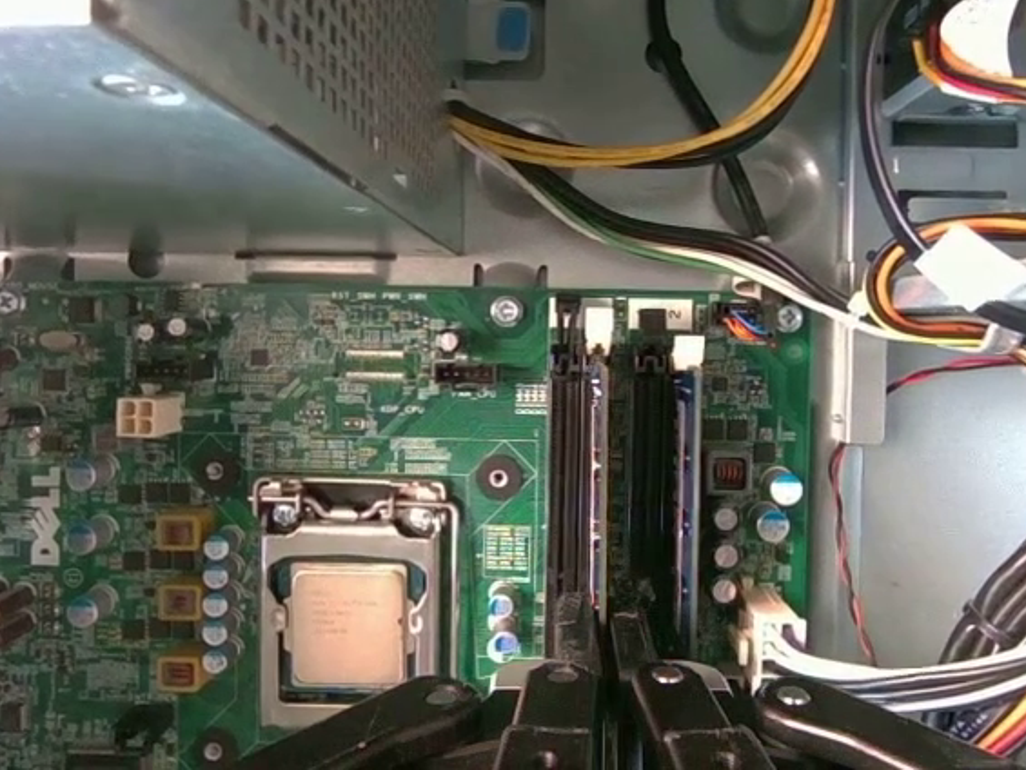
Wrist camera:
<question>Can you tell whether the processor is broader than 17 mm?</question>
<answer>Yes.</answer>
